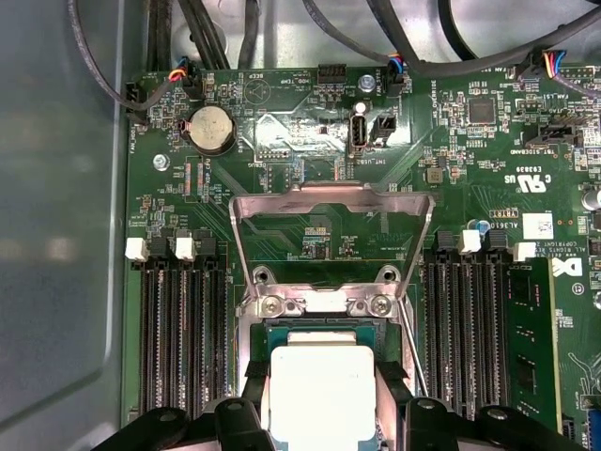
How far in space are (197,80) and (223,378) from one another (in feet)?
0.431

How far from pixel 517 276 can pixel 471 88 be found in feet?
0.284

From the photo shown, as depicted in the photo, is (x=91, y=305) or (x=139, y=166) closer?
(x=91, y=305)

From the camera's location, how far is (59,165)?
0.421ft

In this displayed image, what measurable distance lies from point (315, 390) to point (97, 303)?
9.5 centimetres

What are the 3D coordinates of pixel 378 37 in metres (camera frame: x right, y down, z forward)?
(0.039, -0.097, 0.186)

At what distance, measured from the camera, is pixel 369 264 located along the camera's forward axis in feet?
0.538

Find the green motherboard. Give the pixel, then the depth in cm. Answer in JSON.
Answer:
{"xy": [283, 132], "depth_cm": 17.0}

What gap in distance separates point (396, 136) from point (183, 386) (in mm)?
146

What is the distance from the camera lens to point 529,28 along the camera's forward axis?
7.22 inches

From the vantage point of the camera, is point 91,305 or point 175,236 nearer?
point 91,305

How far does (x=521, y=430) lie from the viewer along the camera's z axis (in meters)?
0.089

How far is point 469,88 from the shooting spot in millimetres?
169

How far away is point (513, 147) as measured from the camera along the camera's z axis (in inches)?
6.54

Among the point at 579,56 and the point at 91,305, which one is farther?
the point at 579,56

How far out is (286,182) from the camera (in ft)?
0.549

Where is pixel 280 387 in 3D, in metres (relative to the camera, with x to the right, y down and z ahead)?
(-0.008, 0.061, 0.144)

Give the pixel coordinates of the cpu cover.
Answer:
(330,195)

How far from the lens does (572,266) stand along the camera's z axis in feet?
0.529
